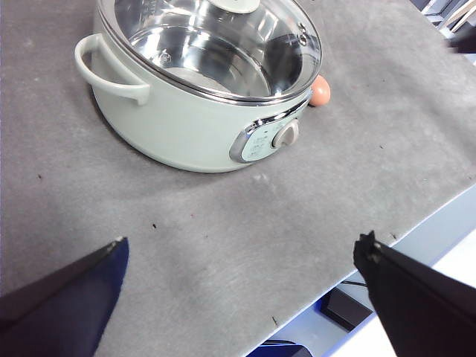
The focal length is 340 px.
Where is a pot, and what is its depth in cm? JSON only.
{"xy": [174, 104], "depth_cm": 30.3}
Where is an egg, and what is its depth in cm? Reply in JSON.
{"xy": [321, 89], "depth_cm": 54.1}
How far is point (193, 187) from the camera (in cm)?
39.9
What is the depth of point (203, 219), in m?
0.38
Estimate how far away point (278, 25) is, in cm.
43.3
